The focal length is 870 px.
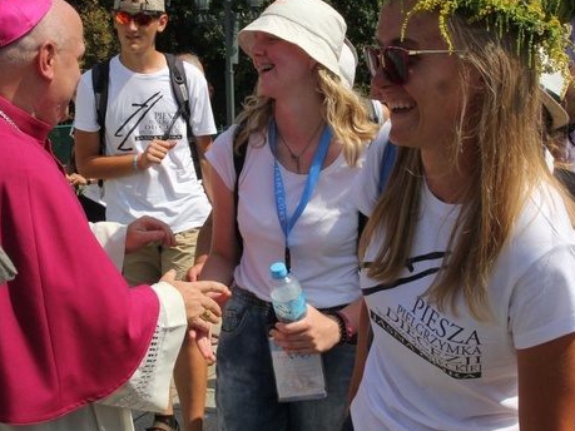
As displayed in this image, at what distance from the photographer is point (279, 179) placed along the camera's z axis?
304 cm

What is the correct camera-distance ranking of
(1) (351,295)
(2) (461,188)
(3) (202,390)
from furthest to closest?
1. (3) (202,390)
2. (1) (351,295)
3. (2) (461,188)

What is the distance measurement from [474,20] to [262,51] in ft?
4.11

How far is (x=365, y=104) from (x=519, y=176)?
4.64 feet

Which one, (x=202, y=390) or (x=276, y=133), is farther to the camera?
(x=202, y=390)

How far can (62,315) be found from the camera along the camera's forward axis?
2.24 m

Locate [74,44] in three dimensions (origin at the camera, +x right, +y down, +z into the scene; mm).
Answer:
(-618, -496, 2526)

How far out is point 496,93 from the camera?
1928 mm

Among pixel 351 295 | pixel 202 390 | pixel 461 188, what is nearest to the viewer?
pixel 461 188

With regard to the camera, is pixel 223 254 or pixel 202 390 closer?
pixel 223 254

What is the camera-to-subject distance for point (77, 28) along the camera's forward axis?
256 cm

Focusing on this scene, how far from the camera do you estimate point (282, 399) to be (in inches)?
114

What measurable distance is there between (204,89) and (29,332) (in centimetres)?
318

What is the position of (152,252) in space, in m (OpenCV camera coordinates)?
(-0.77, 0.21, 4.97)

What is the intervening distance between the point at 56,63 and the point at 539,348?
4.97 ft

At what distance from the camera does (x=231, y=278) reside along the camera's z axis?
3.20m

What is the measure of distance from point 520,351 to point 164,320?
1.07 metres

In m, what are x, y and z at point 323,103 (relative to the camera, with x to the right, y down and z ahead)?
(0.13, -0.40, 3.12)

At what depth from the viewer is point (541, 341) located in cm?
180

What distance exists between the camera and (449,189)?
2109mm

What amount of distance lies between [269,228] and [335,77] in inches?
23.7

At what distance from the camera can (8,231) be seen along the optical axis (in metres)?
2.20

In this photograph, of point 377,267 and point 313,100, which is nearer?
point 377,267
